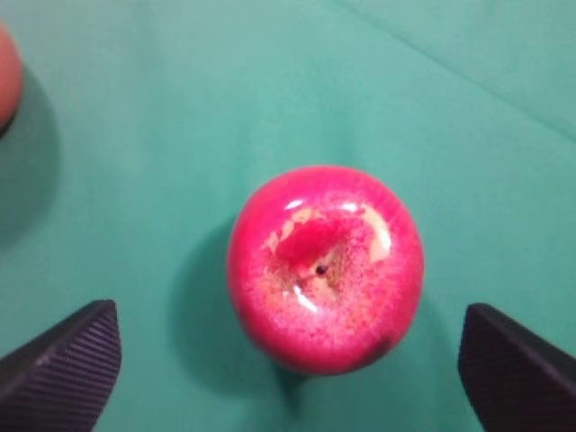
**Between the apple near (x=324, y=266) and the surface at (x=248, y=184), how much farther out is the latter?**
~6.2 centimeters.

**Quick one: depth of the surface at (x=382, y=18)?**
~22.6 centimeters.

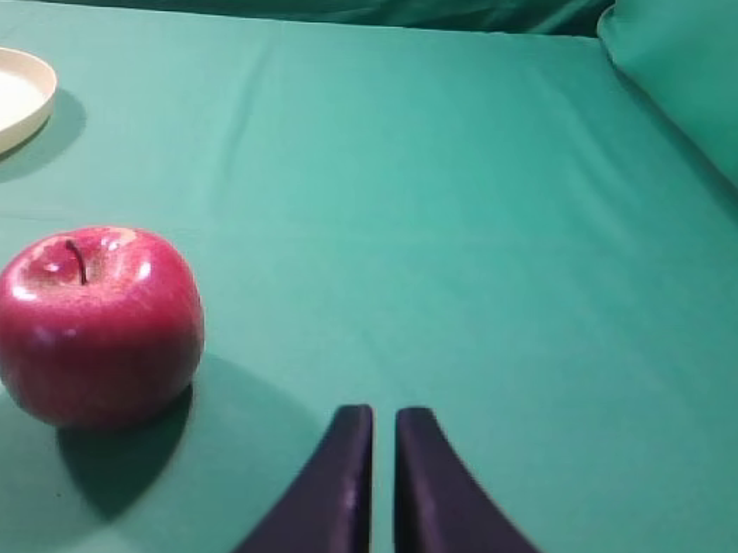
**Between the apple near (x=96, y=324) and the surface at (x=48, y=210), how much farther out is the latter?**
~16.1 centimeters.

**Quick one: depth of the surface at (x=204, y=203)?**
~41.5 centimeters.

